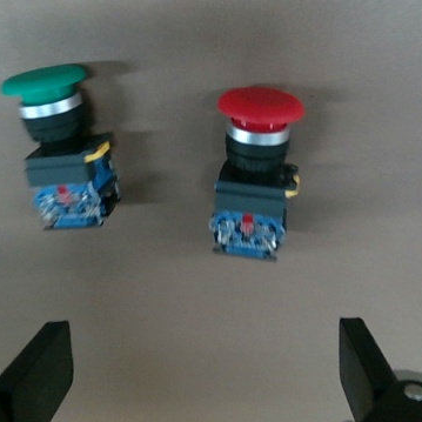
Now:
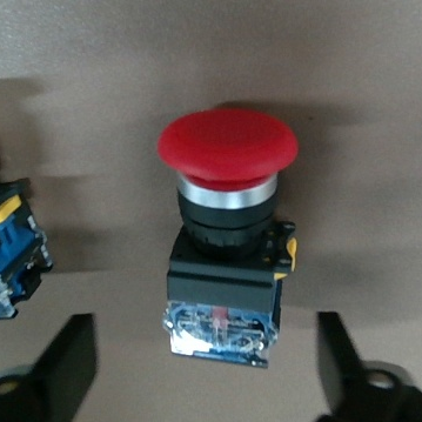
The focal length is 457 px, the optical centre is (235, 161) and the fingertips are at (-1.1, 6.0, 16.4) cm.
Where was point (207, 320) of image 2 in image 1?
[239, 225]
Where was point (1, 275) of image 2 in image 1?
[98, 193]
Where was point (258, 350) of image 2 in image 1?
[271, 247]
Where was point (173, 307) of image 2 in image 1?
[216, 216]
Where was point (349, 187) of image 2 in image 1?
[336, 144]
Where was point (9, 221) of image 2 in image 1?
[101, 159]
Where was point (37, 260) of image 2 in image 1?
[112, 192]
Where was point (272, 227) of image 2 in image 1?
[282, 167]
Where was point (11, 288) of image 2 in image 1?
[100, 205]
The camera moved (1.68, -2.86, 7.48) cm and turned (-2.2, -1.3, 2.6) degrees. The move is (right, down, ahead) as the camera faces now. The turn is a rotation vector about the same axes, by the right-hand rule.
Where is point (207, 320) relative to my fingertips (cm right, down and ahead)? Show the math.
Match in image 1: (239, 225)
Lens distortion: small
With the camera's turn undone = (239, 225) rotated by (2.2, 1.3, -2.6) degrees = (252, 207)
Parallax in y = 207 - 320 = -113 px
Pixels from centre = 207 - 161 = 46 px
Depth = (focal length × move down - pixels from centre × move ahead) / parallax = (457 × (-2.86) - 46 × 7.48) / (-113) = (-1307.02 - 344.08) / (-113) = -1651.1 / (-113) = 14.6 cm
Right of the camera = (x - centre x) × depth / focal length = (207 - 235) × 14.6 / 457 = -0.9 cm
Down from the camera = (y - centre y) × depth / focal length = (320 - 161) × 14.6 / 457 = 5.1 cm
Offset = (right, down, depth) - fingertips = (-0.9, 5.1, 14.6) - (-1.1, 6.0, 16.4) = (0.2, -0.9, -1.8) cm
If I closed now, would that point be between the fingertips? maybe
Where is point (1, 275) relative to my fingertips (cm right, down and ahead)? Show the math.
Match in image 1: (98, 193)
Lens distortion: small
With the camera's turn undone = (98, 193) rotated by (2.2, 1.3, -2.6) degrees = (111, 181)
Parallax in x = 111 - 1 = 110 px
Pixels from centre = 111 - 235 = -124 px
Depth = (focal length × move right - pixels from centre × move ahead) / parallax = (457 × 1.68 - (-124) × 7.48) / 110 = (767.76 - (-927.52)) / 110 = 1695.28 / 110 = 15.4 cm
Right of the camera = (x - centre x) × depth / focal length = (1 - 235) × 15.4 / 457 = -7.9 cm
Down from the camera = (y - centre y) × depth / focal length = (275 - 161) × 15.4 / 457 = 3.8 cm
Offset = (right, down, depth) - fingertips = (-7.9, 3.8, 15.4) - (-1.1, 6.0, 16.4) = (-6.8, -2.2, -1.0) cm
If I closed now, would that point be between the fingertips? no
